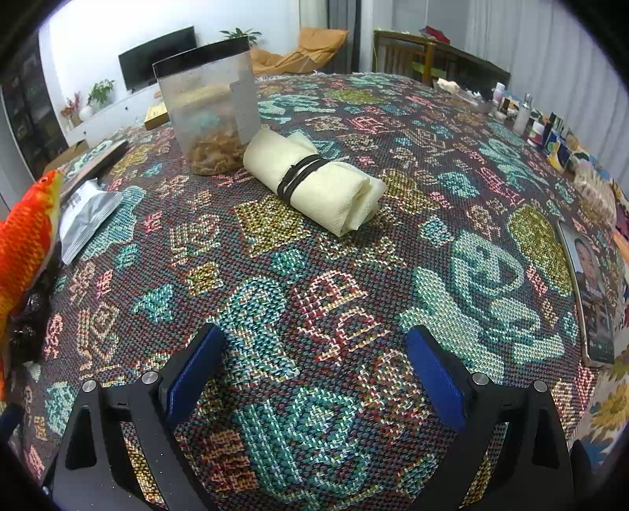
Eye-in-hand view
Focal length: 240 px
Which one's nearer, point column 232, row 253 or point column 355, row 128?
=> point column 232, row 253
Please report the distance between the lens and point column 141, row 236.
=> about 15.2 cm
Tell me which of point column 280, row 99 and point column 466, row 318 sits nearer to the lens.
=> point column 466, row 318
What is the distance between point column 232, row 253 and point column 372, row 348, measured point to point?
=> about 9.5 cm
